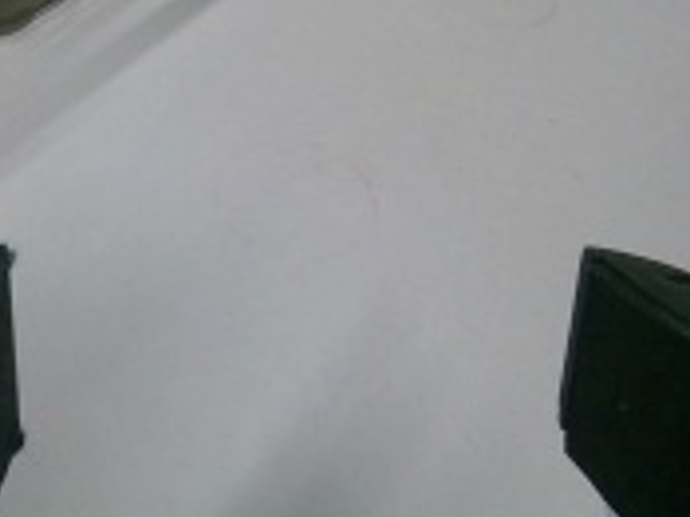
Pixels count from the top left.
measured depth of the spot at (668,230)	22.9 cm
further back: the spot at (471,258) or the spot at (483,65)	the spot at (483,65)
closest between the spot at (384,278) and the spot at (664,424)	the spot at (664,424)
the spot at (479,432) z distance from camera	17.8 cm
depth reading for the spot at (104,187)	19.4 cm
